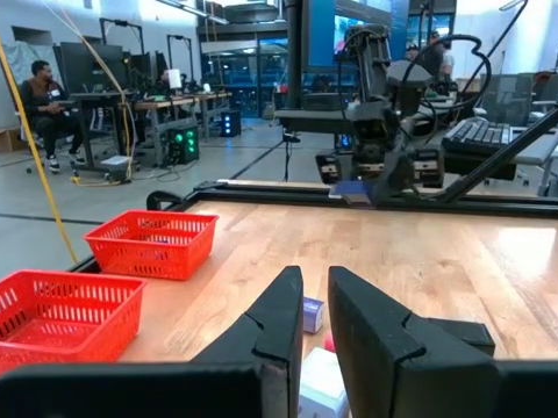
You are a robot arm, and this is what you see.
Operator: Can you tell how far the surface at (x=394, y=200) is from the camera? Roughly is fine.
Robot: 29 in
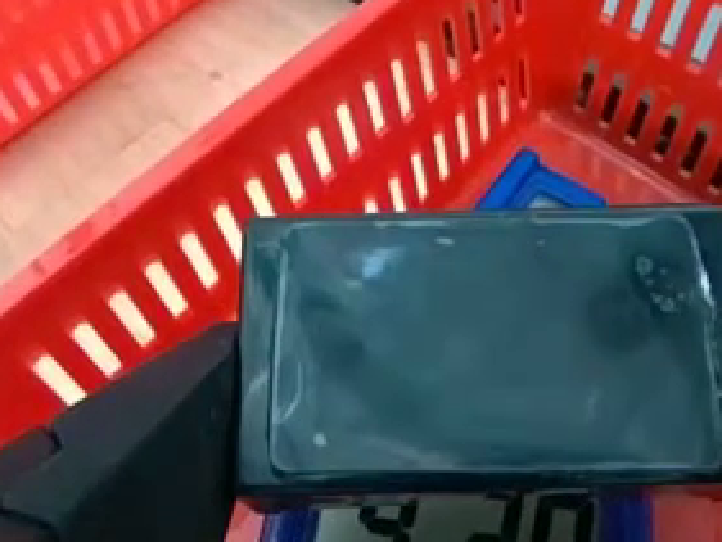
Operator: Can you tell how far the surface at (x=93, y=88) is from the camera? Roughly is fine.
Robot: 9 in
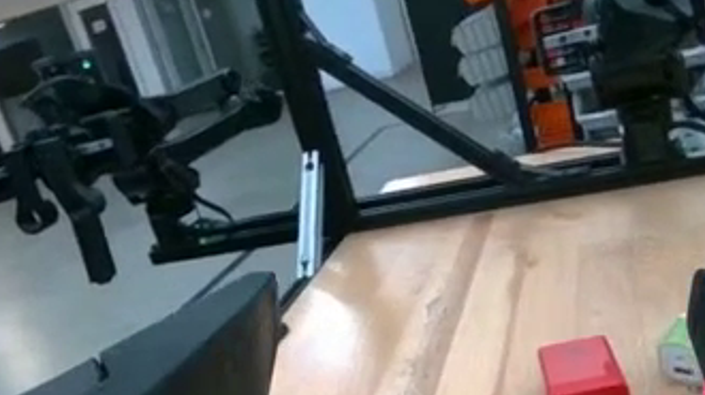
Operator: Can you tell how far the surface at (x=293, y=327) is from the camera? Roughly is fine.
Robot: 25 in
